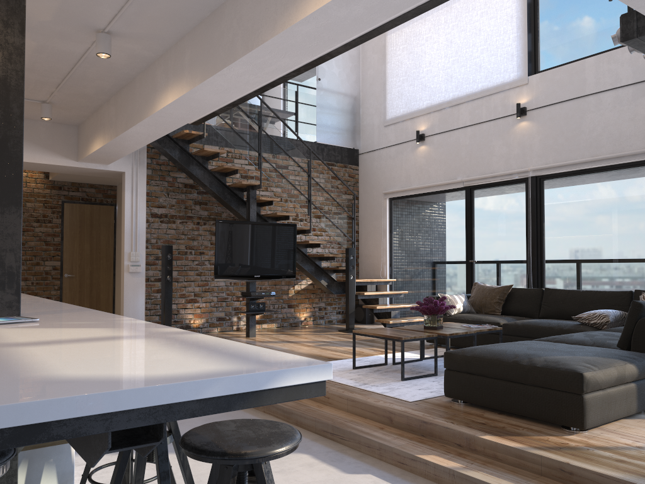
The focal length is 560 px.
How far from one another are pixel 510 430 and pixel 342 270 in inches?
211

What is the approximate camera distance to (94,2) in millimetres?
3689

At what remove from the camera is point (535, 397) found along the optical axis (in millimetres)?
3257

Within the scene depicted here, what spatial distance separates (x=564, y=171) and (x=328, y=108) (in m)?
4.00

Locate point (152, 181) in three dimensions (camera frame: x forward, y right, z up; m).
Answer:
(7.44, -2.26, 0.92)

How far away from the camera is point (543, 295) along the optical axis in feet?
20.6

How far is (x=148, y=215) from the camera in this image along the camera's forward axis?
740 cm

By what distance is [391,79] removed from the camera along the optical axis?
8953 millimetres

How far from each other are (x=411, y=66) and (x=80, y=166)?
5.01 metres

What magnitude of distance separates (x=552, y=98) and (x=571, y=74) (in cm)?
33

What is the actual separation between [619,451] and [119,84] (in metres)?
4.98

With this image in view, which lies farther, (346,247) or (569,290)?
(346,247)

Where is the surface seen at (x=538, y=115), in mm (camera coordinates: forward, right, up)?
(6841, 2650, 1652)

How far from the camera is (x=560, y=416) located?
3133 mm

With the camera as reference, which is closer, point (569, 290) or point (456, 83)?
point (569, 290)

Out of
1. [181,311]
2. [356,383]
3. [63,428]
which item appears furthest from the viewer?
[181,311]

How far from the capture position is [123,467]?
2.03 m

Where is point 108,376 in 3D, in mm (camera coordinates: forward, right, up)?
(1055, -404, -238)

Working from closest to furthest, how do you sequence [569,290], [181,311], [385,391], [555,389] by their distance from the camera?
[555,389]
[385,391]
[569,290]
[181,311]

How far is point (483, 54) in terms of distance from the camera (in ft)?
24.6

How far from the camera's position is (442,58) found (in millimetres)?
8096

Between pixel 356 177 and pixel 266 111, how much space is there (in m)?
1.94

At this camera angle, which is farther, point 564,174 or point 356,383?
point 564,174
